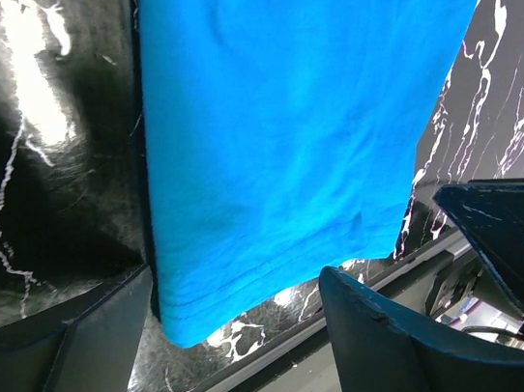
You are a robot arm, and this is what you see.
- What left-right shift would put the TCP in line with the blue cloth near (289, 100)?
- right 2.3 cm
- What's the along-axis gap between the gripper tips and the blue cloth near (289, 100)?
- 5.4 cm
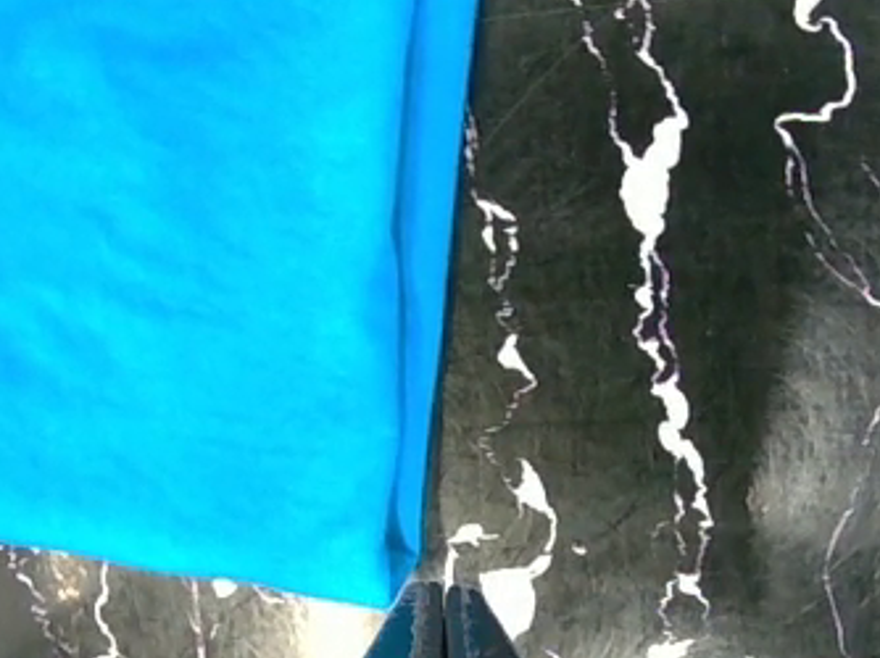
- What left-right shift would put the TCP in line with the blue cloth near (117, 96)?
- left 8.0 cm
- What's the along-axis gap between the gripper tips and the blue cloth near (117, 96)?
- 15.3 cm
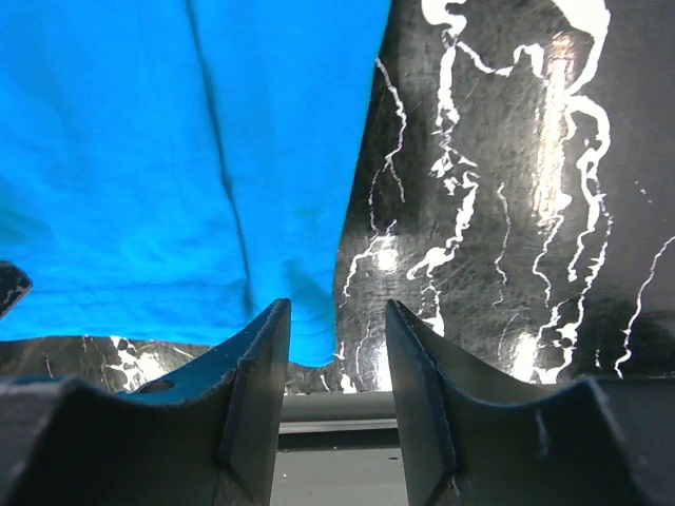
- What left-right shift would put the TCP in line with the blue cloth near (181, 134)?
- left 5.9 cm
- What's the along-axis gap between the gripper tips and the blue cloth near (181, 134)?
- 5.5 cm
